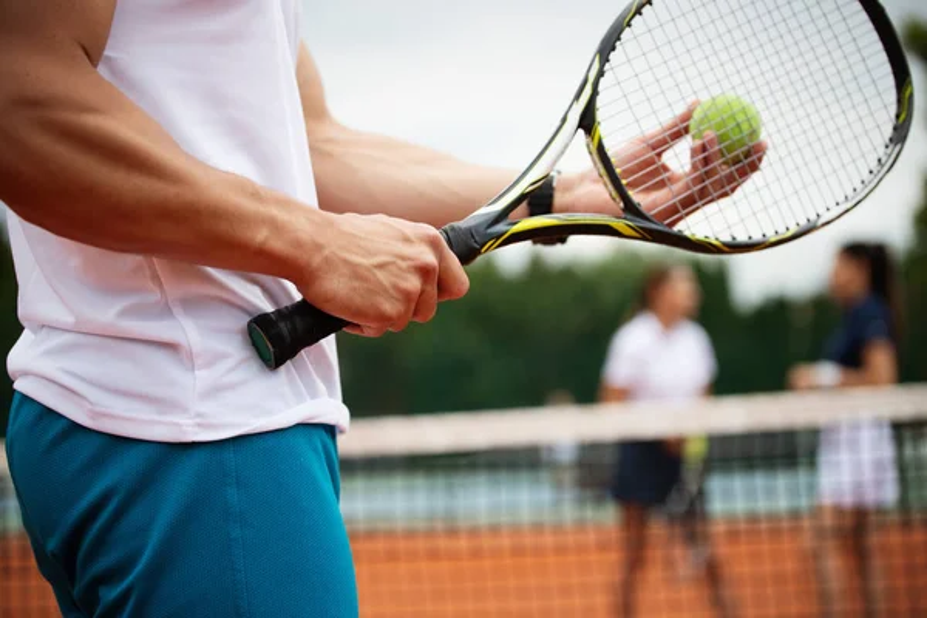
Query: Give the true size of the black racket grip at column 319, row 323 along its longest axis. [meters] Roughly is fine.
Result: 0.2 m.
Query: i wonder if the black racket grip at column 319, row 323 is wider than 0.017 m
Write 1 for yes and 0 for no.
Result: 1
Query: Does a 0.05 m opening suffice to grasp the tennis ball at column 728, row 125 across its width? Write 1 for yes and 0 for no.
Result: 0
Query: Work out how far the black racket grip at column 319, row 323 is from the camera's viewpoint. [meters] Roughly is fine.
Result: 1.3 m.
